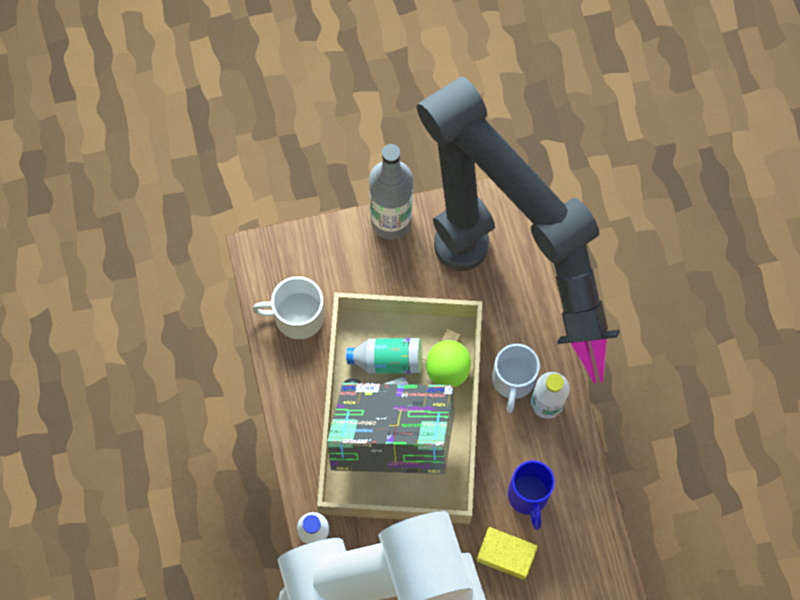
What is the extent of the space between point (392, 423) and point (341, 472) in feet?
0.630

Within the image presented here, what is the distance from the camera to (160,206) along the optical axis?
3.500 meters

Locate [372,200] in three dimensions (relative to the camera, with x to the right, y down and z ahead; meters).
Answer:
(-0.048, -0.174, 2.655)

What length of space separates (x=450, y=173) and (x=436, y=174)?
1.063 meters

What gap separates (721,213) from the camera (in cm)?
350.2

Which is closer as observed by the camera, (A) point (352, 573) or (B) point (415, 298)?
(A) point (352, 573)

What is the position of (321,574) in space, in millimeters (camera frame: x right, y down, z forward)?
(-109, 381, 2105)

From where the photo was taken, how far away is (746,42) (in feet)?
11.962

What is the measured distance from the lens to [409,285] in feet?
9.033

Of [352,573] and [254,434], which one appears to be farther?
[254,434]

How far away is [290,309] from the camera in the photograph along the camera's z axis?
273.3cm

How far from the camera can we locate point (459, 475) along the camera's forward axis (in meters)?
2.637

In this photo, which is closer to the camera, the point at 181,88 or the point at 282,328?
the point at 282,328

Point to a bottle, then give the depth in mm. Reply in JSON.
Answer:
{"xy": [391, 195], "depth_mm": 2598}

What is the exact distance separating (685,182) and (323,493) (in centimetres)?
137.5

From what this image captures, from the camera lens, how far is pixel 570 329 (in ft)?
8.096

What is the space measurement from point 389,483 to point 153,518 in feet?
2.719

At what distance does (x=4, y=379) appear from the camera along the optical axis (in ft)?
11.036
